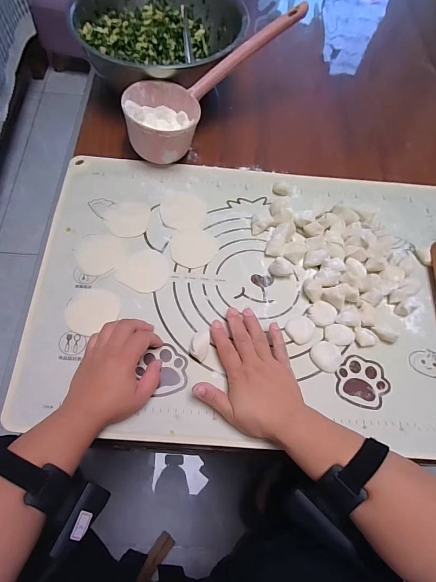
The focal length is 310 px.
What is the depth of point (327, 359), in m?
0.412
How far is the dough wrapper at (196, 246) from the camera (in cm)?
47.8
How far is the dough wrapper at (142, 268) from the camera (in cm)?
45.8
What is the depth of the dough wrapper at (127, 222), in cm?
48.7
